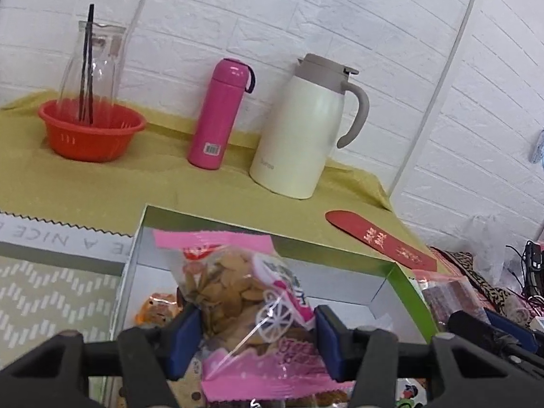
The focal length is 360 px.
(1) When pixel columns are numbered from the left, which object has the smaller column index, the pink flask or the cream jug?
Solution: the pink flask
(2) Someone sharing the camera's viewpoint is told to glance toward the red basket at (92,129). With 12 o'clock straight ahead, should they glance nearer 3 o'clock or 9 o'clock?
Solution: 9 o'clock
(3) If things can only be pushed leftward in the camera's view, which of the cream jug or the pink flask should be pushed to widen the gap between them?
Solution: the pink flask
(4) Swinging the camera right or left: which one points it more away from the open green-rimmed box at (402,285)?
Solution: left
